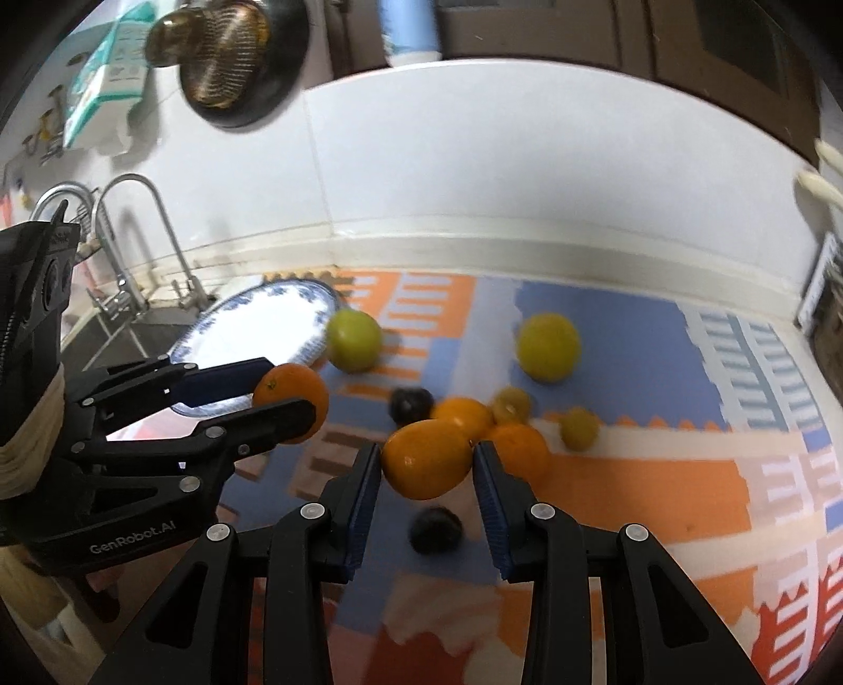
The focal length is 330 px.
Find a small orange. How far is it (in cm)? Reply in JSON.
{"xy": [425, 457], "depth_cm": 11.1}
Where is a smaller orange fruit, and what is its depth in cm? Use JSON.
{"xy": [522, 448], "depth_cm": 16.0}
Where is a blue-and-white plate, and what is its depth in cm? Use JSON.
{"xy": [279, 320], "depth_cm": 32.8}
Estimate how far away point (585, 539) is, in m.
0.07
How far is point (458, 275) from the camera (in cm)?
35.0
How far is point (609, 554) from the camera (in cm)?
6.2
